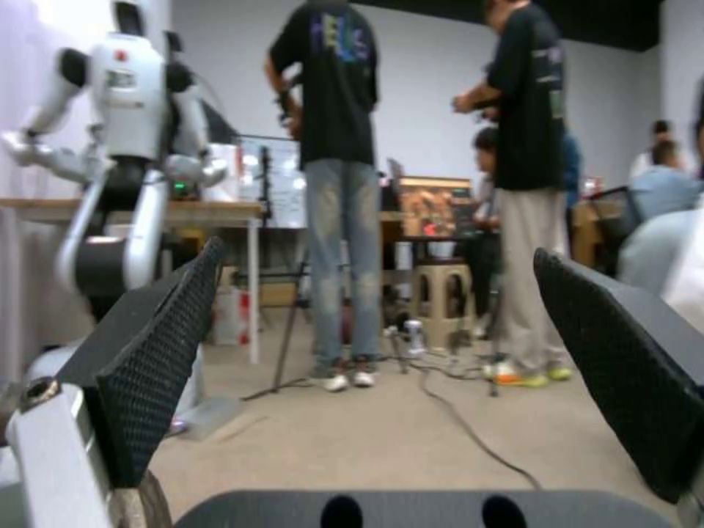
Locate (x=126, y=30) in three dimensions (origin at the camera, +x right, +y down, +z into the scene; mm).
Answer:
(-912, -707, 1415)

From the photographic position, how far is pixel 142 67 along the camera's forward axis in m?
1.379

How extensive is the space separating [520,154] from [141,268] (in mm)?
1433

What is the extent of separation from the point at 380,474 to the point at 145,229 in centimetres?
95.6

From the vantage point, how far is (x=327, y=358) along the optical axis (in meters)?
1.522

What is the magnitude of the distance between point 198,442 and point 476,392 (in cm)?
106.4

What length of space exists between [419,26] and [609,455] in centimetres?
433.5

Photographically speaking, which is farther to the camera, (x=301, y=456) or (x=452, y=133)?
(x=452, y=133)

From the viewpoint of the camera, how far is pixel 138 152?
1389 millimetres

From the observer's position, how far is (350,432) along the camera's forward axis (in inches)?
46.84

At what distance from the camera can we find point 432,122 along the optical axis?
14.473 feet

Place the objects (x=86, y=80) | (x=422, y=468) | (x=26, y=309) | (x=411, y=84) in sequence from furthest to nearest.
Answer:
(x=411, y=84)
(x=26, y=309)
(x=86, y=80)
(x=422, y=468)

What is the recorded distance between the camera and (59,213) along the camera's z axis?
1671mm

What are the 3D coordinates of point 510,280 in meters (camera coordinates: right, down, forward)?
(0.666, 0.049, 1.513)

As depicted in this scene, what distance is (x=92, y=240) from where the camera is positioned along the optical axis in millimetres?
1100

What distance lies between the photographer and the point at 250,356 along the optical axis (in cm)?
203.1

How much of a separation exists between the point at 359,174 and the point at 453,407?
800 mm

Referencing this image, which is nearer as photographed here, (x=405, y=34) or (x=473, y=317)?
(x=473, y=317)

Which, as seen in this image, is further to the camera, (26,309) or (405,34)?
(405,34)

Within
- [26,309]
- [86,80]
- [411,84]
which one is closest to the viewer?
[86,80]

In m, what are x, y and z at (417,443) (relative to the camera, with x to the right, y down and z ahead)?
(0.201, 0.421, 1.124)

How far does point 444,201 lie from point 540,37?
2.877 feet

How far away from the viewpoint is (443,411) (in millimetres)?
1339
